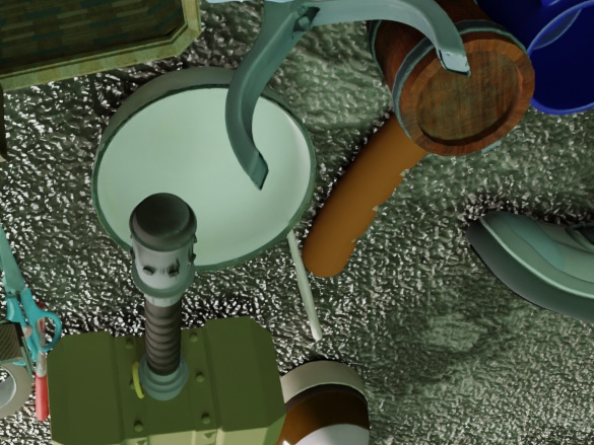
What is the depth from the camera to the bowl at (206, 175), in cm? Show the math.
Edges: (92, 168), (316, 168)
True size across the line of sight ≈ 15.7 cm
Size in pixels = 316 - 92 = 224 px
Focal length ≈ 930 px
Depth = focal length · true size / size in pixels = 930 · 15.7 / 224 = 65.2 cm
